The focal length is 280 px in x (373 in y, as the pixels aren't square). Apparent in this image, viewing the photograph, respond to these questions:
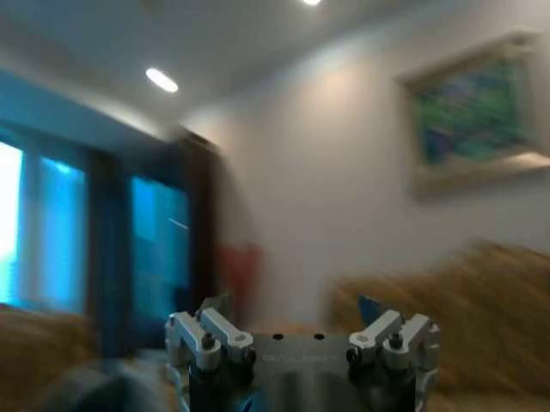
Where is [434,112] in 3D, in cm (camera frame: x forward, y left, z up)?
(142.2, -81.5, 37.6)

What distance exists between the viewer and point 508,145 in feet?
4.119

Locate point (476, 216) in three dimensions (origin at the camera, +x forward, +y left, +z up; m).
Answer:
(1.303, -0.950, -0.025)

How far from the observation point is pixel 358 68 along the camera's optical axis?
168.7 centimetres

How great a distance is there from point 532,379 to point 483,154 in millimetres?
761

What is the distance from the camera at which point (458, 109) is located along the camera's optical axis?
1358 mm

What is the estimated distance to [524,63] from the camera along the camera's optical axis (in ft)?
4.090

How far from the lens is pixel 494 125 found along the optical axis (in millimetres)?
1286

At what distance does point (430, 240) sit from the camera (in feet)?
4.628

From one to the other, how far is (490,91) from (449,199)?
41.9 centimetres

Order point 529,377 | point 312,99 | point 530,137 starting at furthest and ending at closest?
point 312,99 > point 530,137 > point 529,377

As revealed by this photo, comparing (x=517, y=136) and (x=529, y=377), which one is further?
(x=517, y=136)

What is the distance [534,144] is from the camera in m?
1.214

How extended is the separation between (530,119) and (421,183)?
0.478 metres

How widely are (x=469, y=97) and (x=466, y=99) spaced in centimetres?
1.7

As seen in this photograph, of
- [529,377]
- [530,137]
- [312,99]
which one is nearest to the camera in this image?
[529,377]

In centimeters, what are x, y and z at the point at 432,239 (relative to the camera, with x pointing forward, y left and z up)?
(140.3, -79.5, -11.2)

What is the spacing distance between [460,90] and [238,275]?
154.2 centimetres

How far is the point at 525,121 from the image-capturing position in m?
1.232

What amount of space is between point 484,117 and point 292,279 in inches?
47.88

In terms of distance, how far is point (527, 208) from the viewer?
1.209m

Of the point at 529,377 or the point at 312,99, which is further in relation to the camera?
the point at 312,99
